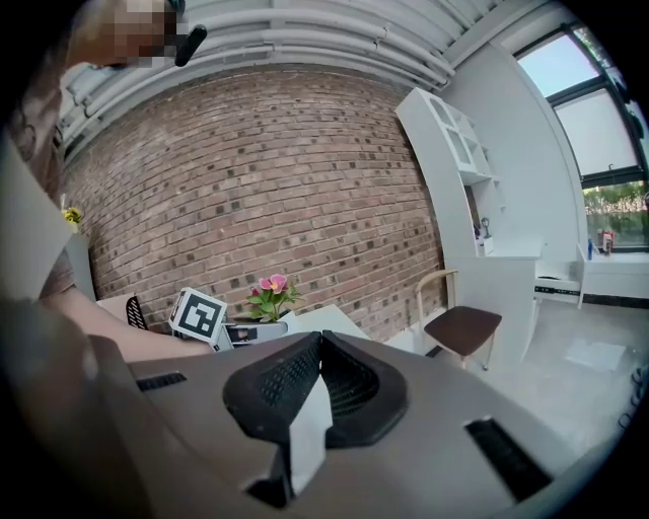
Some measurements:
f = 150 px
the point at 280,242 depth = 69.2 cm
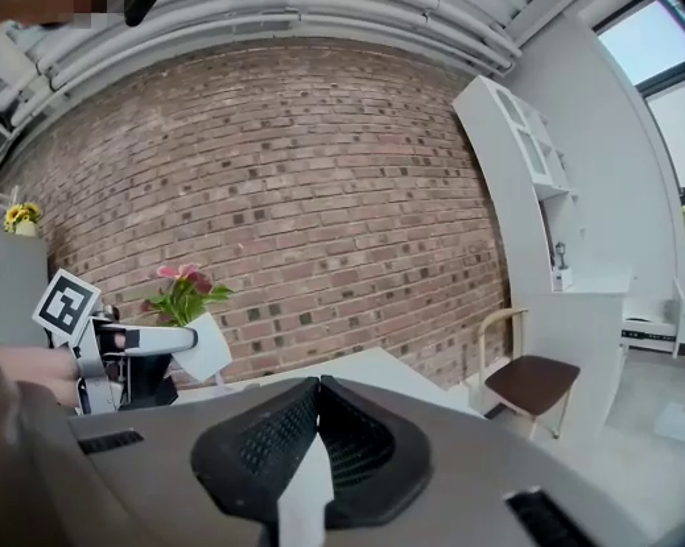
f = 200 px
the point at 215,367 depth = 20.1 cm
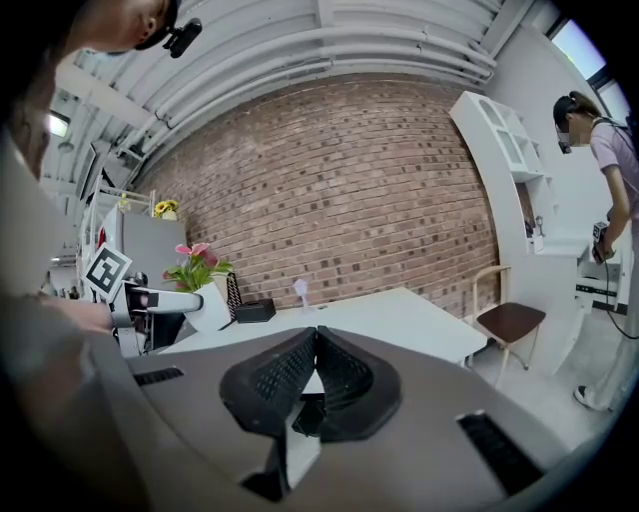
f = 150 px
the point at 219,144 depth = 95.4 cm
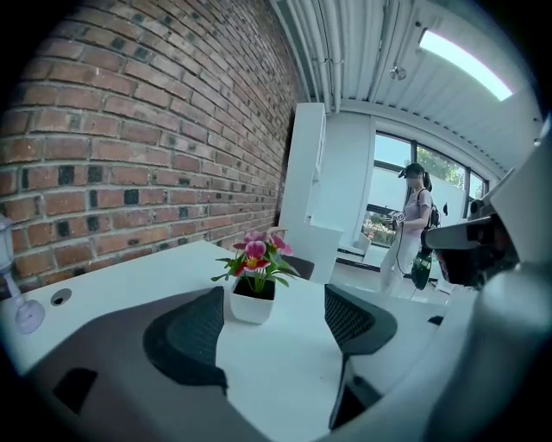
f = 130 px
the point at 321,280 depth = 118.3 cm
